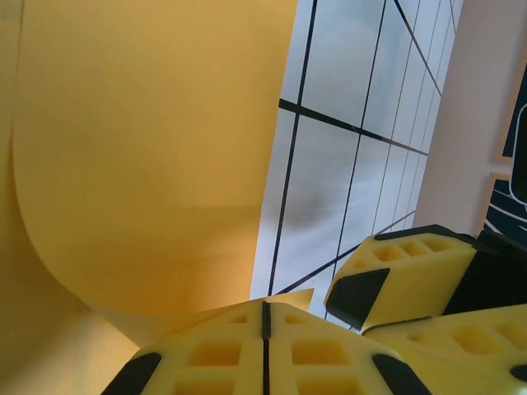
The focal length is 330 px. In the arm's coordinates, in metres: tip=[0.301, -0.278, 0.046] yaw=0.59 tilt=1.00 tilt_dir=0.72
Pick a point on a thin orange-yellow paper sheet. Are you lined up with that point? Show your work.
Thin orange-yellow paper sheet: at (146, 99)
Going straight down, the gripper lands at: (177, 278)
Gap right in the picture: about -0.005 m
Gap up in the picture: about 0.060 m
Picture right, in the arm's axes = (cos(yaw), sin(yaw)) = (cos(0.59), sin(0.59)) = (0.831, 0.556)
Picture up, in the arm's axes = (-sin(yaw), cos(yaw)) = (-0.556, 0.831)
Move = gap right * picture right + gap up * picture up = -0.005 * (0.831, 0.556) + 0.060 * (-0.556, 0.831) = (-0.038, 0.047) m
Goal = tip + move = (0.301, -0.278) + (-0.038, 0.047) = (0.263, -0.231) m
Length of the move = sqrt((-0.038)^2 + 0.047^2) = 0.060 m
Lined up (within 0.02 m)? 0.060 >= 0.02, so no
